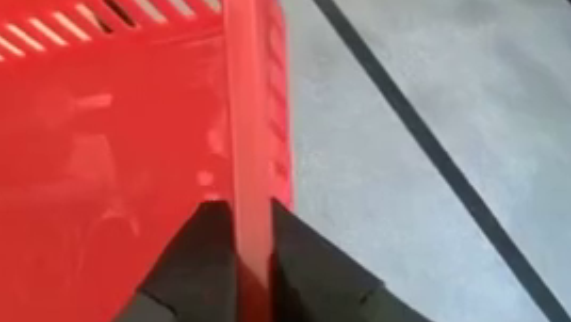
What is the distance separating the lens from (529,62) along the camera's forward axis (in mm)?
2422

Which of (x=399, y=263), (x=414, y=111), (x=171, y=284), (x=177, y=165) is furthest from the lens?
(x=414, y=111)

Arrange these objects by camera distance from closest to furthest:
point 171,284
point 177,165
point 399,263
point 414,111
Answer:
point 171,284 < point 177,165 < point 399,263 < point 414,111

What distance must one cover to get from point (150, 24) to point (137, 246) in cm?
5.8

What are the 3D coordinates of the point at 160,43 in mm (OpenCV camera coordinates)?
(-34, -32, 183)

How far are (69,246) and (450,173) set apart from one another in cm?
187.9

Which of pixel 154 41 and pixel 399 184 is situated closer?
pixel 154 41

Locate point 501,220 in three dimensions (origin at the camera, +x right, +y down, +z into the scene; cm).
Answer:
(56.2, 15.5, 198.7)

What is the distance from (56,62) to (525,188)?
2.041 m

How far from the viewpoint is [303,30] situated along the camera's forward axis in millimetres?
2010

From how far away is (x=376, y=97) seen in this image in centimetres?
200.5

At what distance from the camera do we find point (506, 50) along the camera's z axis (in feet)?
7.868

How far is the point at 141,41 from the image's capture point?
18.4 cm

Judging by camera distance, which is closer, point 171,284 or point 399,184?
point 171,284

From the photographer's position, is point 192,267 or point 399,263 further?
point 399,263

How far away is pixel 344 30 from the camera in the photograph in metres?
2.088

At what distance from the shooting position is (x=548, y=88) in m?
2.399

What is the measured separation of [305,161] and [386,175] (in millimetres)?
236

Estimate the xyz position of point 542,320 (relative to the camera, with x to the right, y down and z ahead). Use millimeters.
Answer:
(624, 394, 1883)

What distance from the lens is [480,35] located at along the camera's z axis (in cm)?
238.0

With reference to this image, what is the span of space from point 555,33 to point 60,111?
261.9 cm

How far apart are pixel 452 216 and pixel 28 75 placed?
70.86 inches

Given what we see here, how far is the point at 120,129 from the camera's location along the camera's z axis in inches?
7.10
